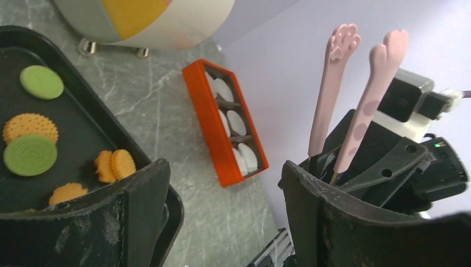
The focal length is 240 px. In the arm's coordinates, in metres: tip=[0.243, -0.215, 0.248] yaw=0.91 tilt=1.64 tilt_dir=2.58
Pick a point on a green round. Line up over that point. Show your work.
Green round: at (30, 154)
Spot straight below the gripper: (34, 242)
Offset right in the picture ~ -0.056 m
Offset up in the picture ~ 0.068 m
Picture right, in the arm's axes = (cos(yaw), sin(yaw)) = (cos(0.91), sin(0.91)) = (0.614, 0.790)
Picture up, in the arm's axes = (-sin(yaw), cos(yaw)) = (-0.790, 0.614)
Move = offset right * picture right + offset up * picture up = -0.056 * (0.614, 0.790) + 0.068 * (-0.790, 0.614) = (-0.088, -0.002) m
New position = tip + move = (0.243, -0.215) + (-0.088, -0.002) = (0.155, -0.217) m
Length of the move = sqrt((-0.088)**2 + (-0.002)**2) = 0.088 m
Lined up before the move (within 0.02 m)? 0.088 >= 0.02, so no
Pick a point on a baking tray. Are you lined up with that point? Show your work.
Baking tray: at (92, 133)
Spot straight below the gripper: (34, 242)
Offset right in the picture ~ -0.011 m (as if seen from straight overhead; perspective puts the point's pixel right of the landing spot)
Offset up in the picture ~ 0.147 m
Picture right, in the arm's axes = (cos(yaw), sin(yaw)) = (cos(0.91), sin(0.91)) = (0.614, 0.790)
Picture up, in the arm's axes = (-sin(yaw), cos(yaw)) = (-0.790, 0.614)
Move = offset right * picture right + offset up * picture up = -0.011 * (0.614, 0.790) + 0.147 * (-0.790, 0.614) = (-0.123, 0.082) m
New position = tip + move = (0.243, -0.215) + (-0.123, 0.082) = (0.120, -0.133) m
Length of the move = sqrt((-0.123)**2 + 0.082**2) = 0.148 m
Lined up (within 0.02 m)? 0.148 >= 0.02, so no
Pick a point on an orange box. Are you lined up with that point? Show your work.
Orange box: at (221, 144)
Spot straight below the gripper: (34, 242)
Offset right in the picture ~ 0.228 m
Offset up in the picture ~ 0.294 m
Picture right, in the arm's axes = (cos(yaw), sin(yaw)) = (cos(0.91), sin(0.91)) = (0.614, 0.790)
Picture up, in the arm's axes = (-sin(yaw), cos(yaw)) = (-0.790, 0.614)
Move = offset right * picture right + offset up * picture up = 0.228 * (0.614, 0.790) + 0.294 * (-0.790, 0.614) = (-0.092, 0.361) m
New position = tip + move = (0.243, -0.215) + (-0.092, 0.361) = (0.151, 0.146) m
Length of the move = sqrt((-0.092)**2 + 0.361**2) = 0.373 m
Lined up (within 0.02 m)? 0.373 >= 0.02, so no
